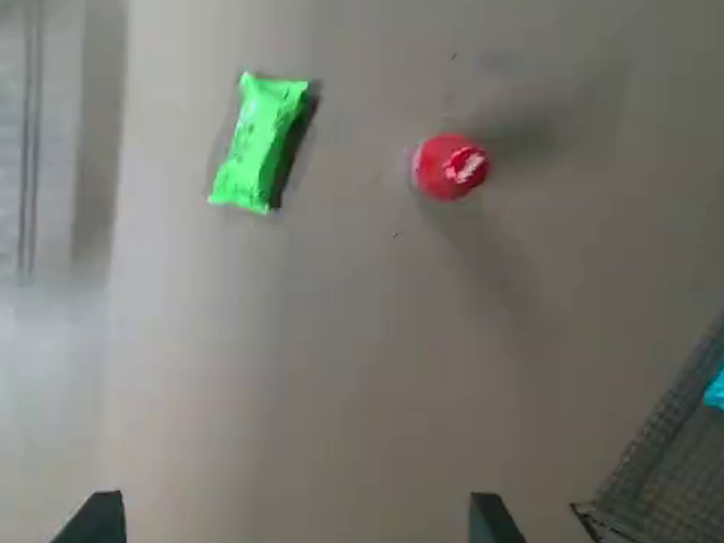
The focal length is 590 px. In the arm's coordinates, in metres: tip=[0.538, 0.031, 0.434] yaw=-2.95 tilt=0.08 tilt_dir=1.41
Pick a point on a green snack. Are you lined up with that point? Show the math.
Green snack: pixel (273, 103)
Going straight down, the gripper lands at: (337, 268)
Offset right in the image ≈ -0.054 m
Offset up in the image ≈ 0.153 m
Image right, in the arm's axes = (cos(yaw), sin(yaw)) = (cos(-2.95), sin(-2.95)) = (-0.982, -0.190)
Image up, in the arm's axes = (-sin(yaw), cos(yaw)) = (0.190, -0.982)
Move = offset right × image right + offset up × image up = -0.054 × (-0.982, -0.190) + 0.153 × (0.190, -0.982) = (0.082, -0.140) m
Target = tip + move = (0.538, 0.031) + (0.082, -0.140) = (0.620, -0.109) m
Length of the move = √(0.082² + (-0.140)²) = 0.162 m
Lined up (within 0.02 m)? 0.162 ≥ 0.02, so no
